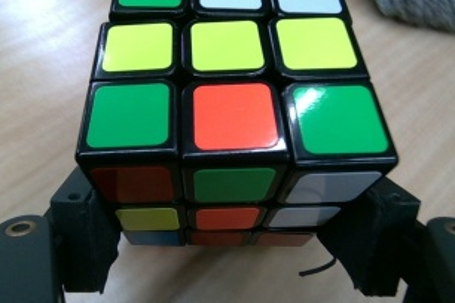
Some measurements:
**Question:** Length of the cube at (125, 156) (cm)?
**Answer:** 2.5 cm

**Question:** If you measured straight from the cube at (125, 156) to the fluffy grey cloth at (454, 8) with a ruler, what would you get (cm)?
**Answer:** 19.1 cm

**Question:** Quick one: depth of the fluffy grey cloth (cm)?
**Answer:** 15.8 cm

**Question:** Width of the cube at (125, 156) please. (in cm)
**Answer:** 1.7 cm

**Question:** Could you estimate how far the cube at (125, 156) is from the camera (cm)?
**Answer:** 5.7 cm

